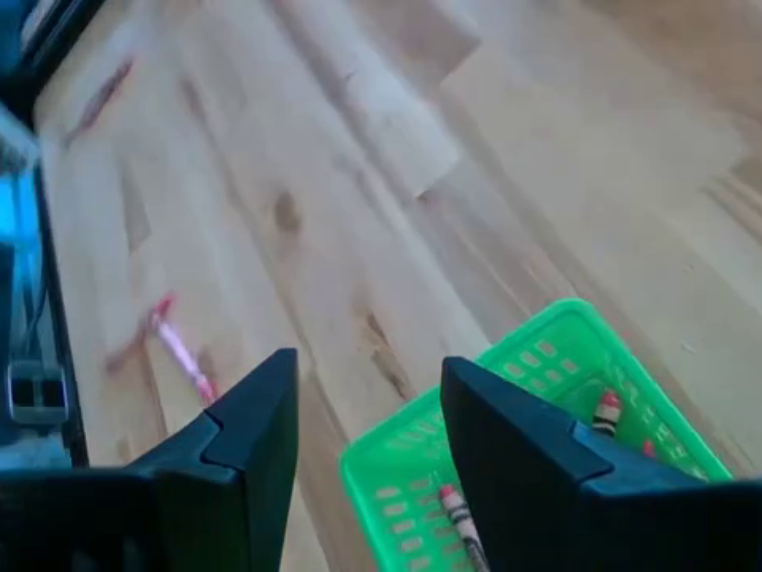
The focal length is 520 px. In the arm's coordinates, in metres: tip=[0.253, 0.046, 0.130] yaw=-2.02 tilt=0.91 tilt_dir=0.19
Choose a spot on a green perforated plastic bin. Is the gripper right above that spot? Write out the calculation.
Green perforated plastic bin: at (564, 356)
Spot straight below the gripper: (565, 419)
Gap right in the picture ≈ 0.010 m
Gap up in the picture ≈ 0.020 m
Picture right, in the arm's axes = (cos(yaw), sin(yaw)) = (cos(-2.02), sin(-2.02)) = (-0.434, -0.901)
Picture up, in the arm's axes = (-sin(yaw), cos(yaw)) = (0.901, -0.434)
Move = gap right × picture right + gap up × picture up = 0.010 × (-0.434, -0.901) + 0.020 × (0.901, -0.434) = (0.014, -0.018) m
Target = tip + move = (0.253, 0.046) + (0.014, -0.018) = (0.267, 0.028) m
Length of the move = √(0.014² + (-0.018)²) = 0.023 m
Lined up (within 0.02 m)? 0.023 ≥ 0.02, so no
